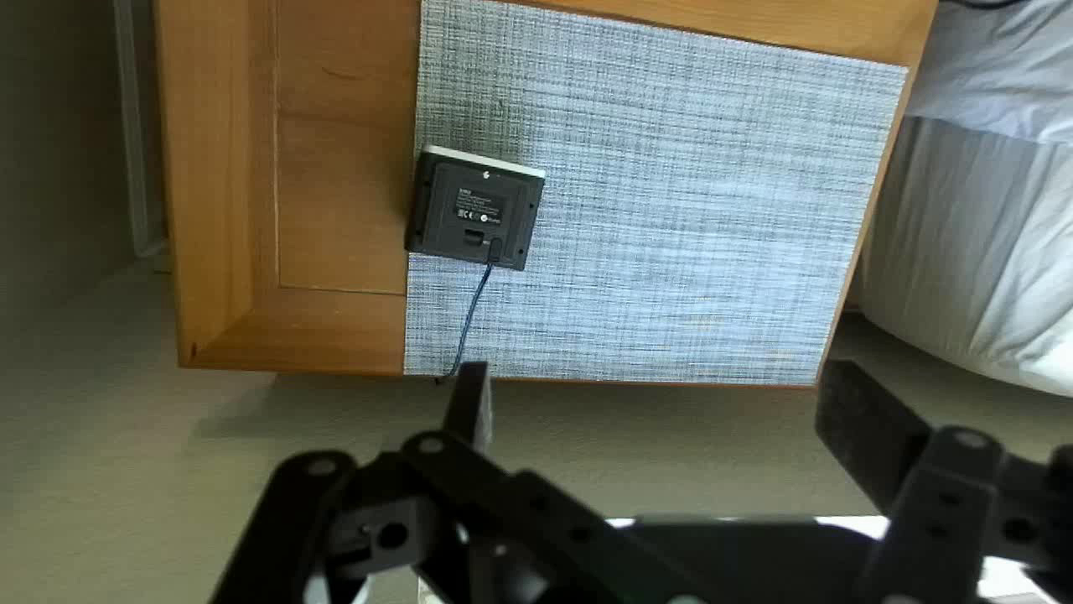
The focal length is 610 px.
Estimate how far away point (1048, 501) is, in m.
0.110
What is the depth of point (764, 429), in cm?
70.8
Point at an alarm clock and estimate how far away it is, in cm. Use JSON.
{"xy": [478, 210], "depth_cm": 48.2}
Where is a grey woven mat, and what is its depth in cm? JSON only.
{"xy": [671, 210], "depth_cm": 57.8}
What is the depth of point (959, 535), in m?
0.084
